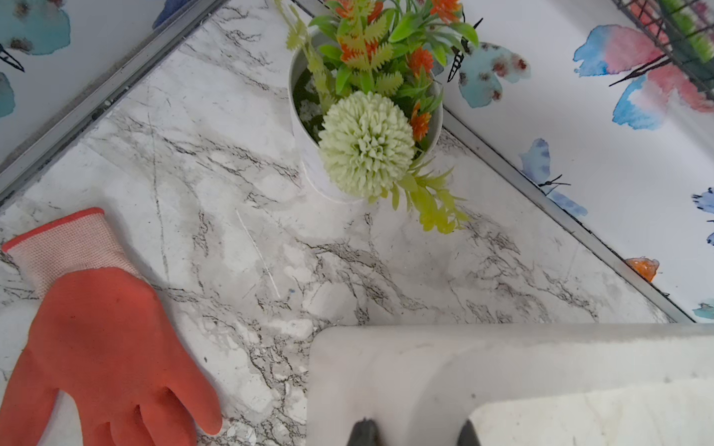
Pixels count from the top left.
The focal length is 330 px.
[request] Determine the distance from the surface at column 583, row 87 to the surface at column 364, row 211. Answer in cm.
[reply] Estimated: 25.0 cm.
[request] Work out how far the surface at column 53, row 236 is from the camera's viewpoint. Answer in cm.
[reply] Looks like 29.4 cm.
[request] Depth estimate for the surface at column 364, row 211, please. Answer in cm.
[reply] 37.2 cm, roughly.
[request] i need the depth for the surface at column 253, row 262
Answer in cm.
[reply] Depth: 33.7 cm.
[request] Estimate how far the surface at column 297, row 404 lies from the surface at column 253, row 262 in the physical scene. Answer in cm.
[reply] Around 13.3 cm.
